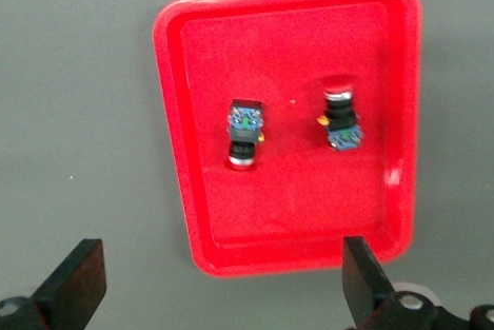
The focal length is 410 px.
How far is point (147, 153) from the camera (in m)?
0.47
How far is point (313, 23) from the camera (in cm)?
43.0
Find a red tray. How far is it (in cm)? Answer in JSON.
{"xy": [274, 46], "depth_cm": 43.7}
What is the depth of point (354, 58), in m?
0.44
